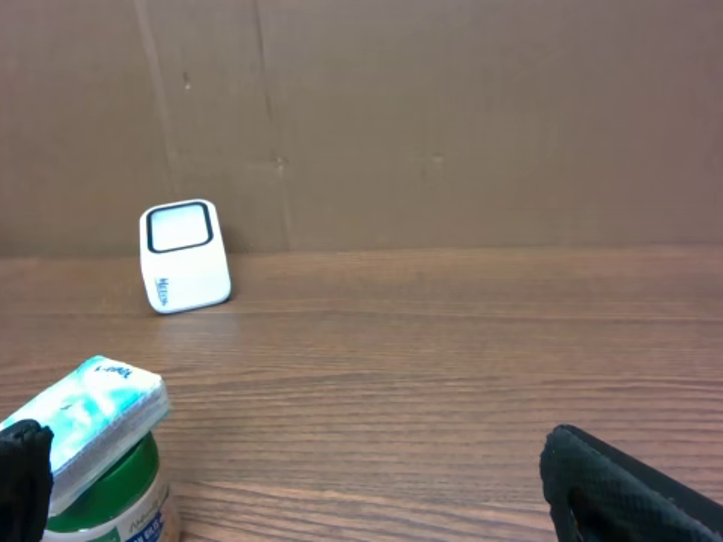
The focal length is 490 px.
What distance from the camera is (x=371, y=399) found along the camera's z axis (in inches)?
15.05

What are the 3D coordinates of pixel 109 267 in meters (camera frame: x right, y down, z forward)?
(-0.349, -0.005, 0.640)

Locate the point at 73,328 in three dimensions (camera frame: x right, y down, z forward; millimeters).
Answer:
(-313, 63, 497)

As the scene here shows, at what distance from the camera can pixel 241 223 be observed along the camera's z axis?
64.9 centimetres

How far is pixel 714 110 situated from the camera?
0.540 metres

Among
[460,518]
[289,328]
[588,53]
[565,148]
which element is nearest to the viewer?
[460,518]

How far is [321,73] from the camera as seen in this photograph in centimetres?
55.5

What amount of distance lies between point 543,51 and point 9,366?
625 mm

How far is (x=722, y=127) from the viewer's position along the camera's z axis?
54.6 cm

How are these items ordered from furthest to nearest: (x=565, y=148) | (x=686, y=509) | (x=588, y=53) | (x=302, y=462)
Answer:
(x=565, y=148), (x=588, y=53), (x=302, y=462), (x=686, y=509)

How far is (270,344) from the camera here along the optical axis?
1.500 feet

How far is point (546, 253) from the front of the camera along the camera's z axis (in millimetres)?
600

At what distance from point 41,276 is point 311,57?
1.522 feet

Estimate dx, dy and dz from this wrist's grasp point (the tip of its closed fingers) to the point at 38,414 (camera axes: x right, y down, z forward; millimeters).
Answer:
(-140, 33, 117)

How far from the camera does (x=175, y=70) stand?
56.7 centimetres

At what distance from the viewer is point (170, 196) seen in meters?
0.641

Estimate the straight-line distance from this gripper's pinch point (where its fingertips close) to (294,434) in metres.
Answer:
0.273

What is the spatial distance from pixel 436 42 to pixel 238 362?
0.391 metres

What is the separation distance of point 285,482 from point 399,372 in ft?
0.449

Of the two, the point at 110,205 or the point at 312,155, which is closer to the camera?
the point at 312,155

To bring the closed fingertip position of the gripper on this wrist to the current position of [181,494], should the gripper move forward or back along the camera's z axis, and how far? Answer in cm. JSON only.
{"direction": "forward", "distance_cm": 21.1}

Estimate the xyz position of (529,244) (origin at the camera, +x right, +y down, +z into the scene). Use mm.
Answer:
(203, -32, 623)

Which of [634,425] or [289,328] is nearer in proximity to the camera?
[634,425]

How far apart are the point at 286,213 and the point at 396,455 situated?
38.5cm

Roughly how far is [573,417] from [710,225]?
372mm

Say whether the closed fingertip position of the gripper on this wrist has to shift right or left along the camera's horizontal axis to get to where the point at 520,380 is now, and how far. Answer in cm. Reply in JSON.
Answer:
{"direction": "right", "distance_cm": 13.3}

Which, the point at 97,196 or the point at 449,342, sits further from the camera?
the point at 97,196
